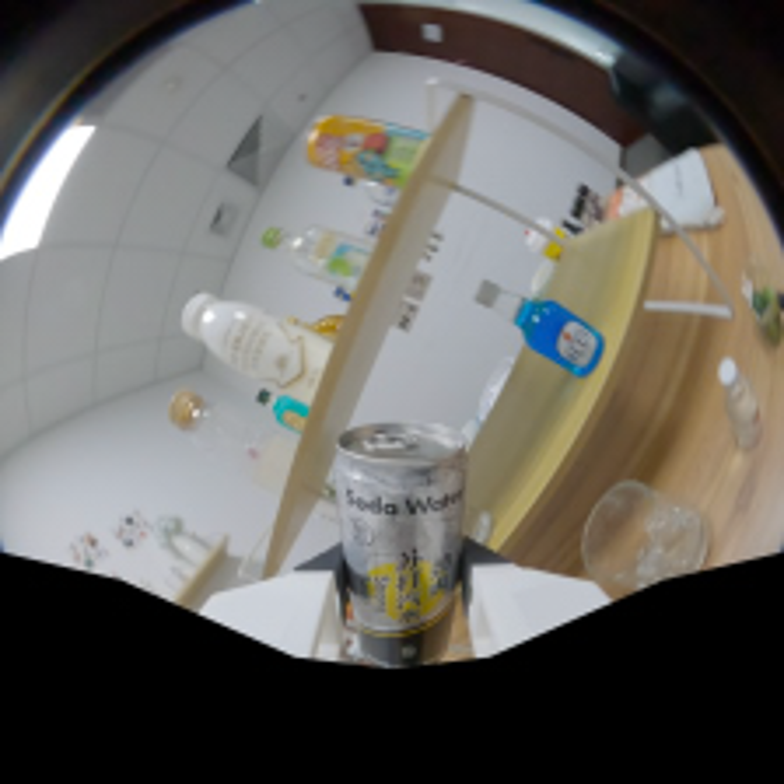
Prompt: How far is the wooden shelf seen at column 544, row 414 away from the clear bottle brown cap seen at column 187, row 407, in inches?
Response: 12.5 in.

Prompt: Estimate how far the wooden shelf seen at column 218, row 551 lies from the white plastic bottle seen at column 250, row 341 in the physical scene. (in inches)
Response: 39.5 in.

